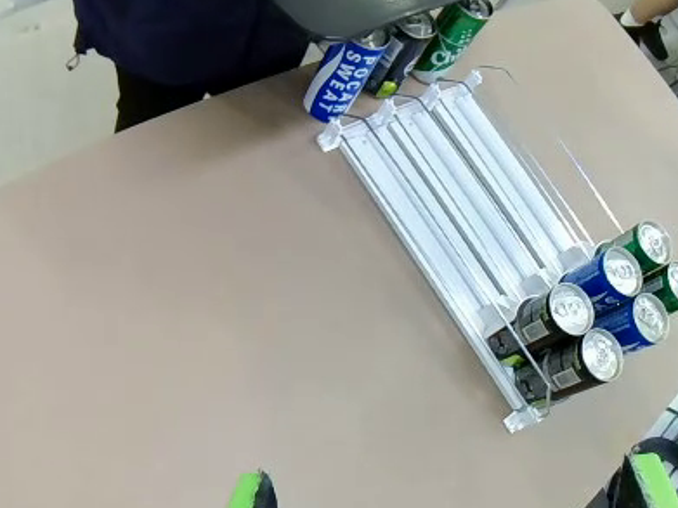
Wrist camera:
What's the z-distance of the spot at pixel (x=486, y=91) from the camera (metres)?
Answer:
The camera is 0.81 m from the spot at pixel (x=486, y=91).
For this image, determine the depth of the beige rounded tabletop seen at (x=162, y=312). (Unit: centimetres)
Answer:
I'd say 55 cm.
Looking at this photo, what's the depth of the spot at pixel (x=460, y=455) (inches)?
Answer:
Roughly 23 in.
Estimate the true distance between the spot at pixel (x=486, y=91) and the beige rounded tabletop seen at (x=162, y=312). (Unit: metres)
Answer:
Looks like 0.51 m.
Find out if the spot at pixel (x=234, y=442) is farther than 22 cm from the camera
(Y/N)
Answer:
Y
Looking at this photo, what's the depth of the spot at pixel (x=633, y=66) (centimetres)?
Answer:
98 cm or so.
